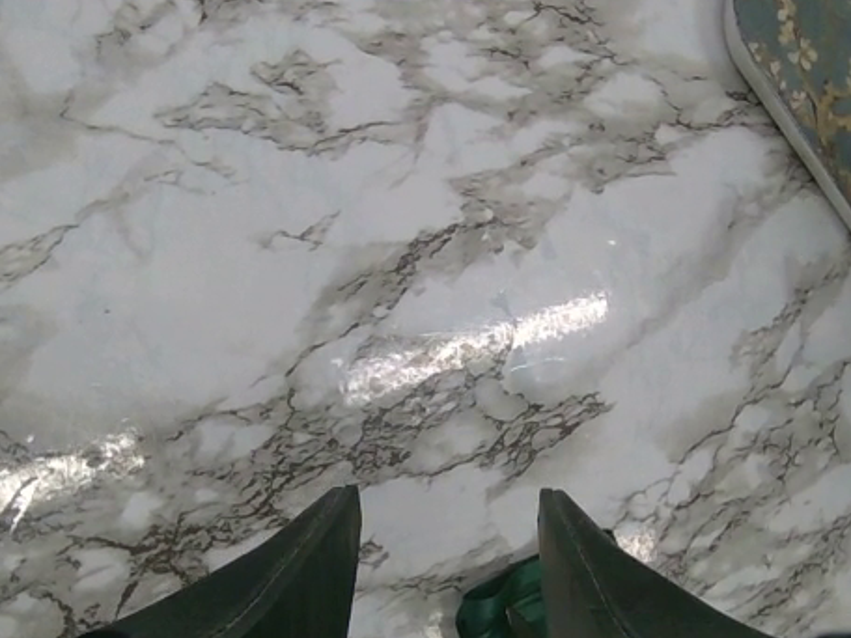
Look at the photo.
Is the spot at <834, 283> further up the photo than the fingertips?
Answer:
yes
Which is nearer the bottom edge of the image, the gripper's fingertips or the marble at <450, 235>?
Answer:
the gripper's fingertips
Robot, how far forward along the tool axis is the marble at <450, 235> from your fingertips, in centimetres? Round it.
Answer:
about 18 centimetres
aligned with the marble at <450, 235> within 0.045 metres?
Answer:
no
